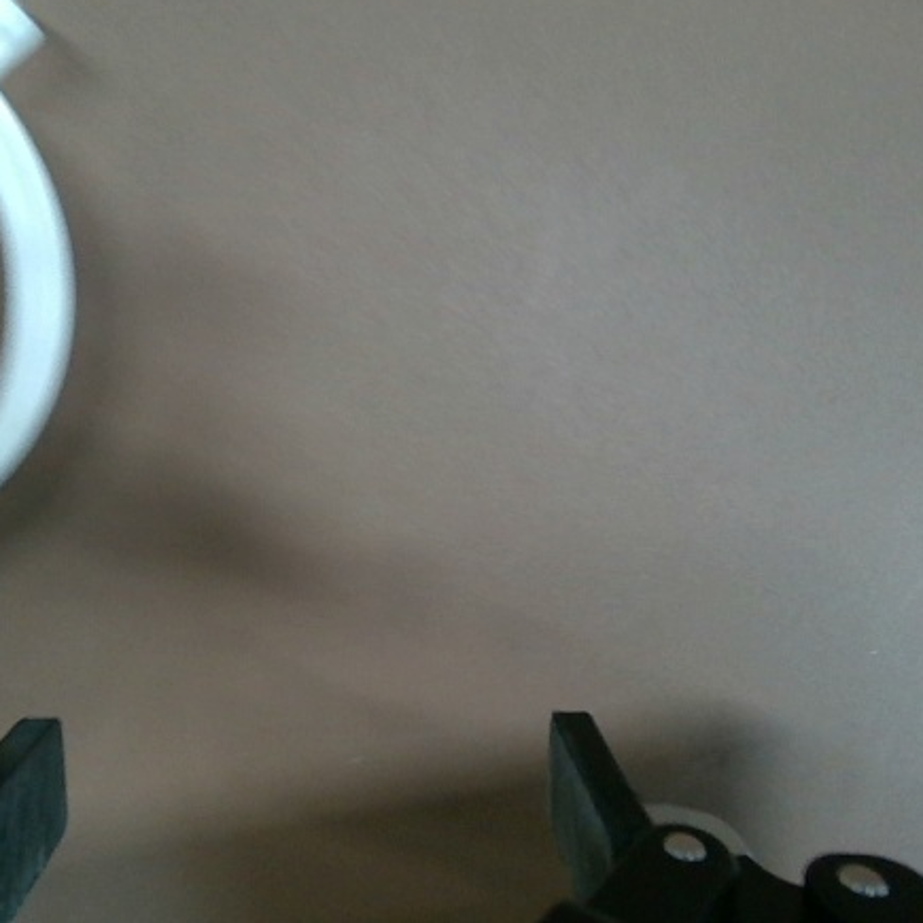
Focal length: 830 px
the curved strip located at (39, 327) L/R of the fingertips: Left
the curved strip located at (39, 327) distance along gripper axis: 0.043 meters
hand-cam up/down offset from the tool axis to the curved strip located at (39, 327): Up by 0.082 meters
